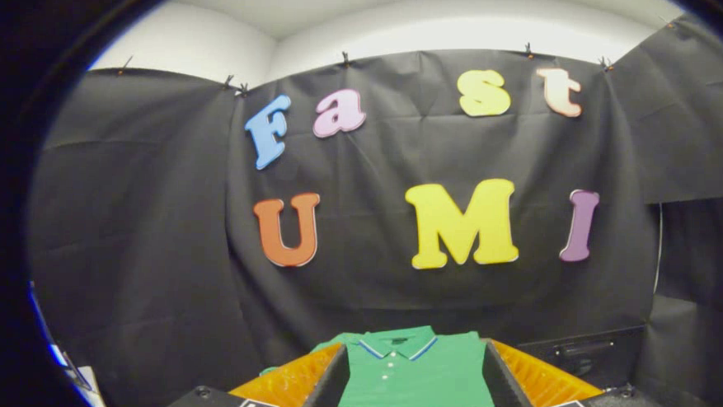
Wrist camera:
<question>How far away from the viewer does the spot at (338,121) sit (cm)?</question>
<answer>104.8</answer>
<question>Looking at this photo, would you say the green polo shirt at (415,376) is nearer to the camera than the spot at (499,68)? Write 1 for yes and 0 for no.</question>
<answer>1</answer>
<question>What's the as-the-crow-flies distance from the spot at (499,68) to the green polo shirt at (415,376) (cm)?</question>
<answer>120.9</answer>
